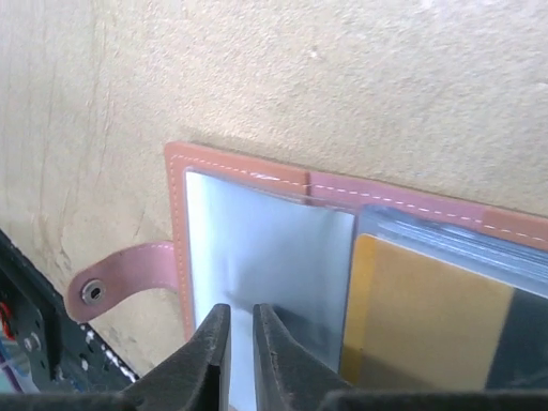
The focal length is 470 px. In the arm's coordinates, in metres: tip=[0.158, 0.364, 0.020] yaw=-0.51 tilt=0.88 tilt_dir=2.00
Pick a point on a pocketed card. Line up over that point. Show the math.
Pocketed card: at (482, 313)
Where the gripper would land: (264, 300)
Error right in the picture ≈ 0.069 m
Error up in the picture ≈ 0.027 m (as if seen from straight overhead; perspective puts the point's pixel below the landing spot)
Picture right, in the arm's axes = (cos(yaw), sin(yaw)) = (cos(-0.51), sin(-0.51)) = (0.873, -0.488)
Picture up, in the arm's axes = (-sin(yaw), cos(yaw)) = (0.488, 0.873)
Move = error right × picture right + error up × picture up = 0.069 × (0.873, -0.488) + 0.027 × (0.488, 0.873) = (0.073, -0.010) m
Goal = tip + move = (0.158, 0.364) + (0.073, -0.010) = (0.231, 0.354) m
Length of the move = √(0.073² + (-0.010)²) = 0.074 m
Lined up before the move (within 0.02 m)? 0.074 ≥ 0.02, so no
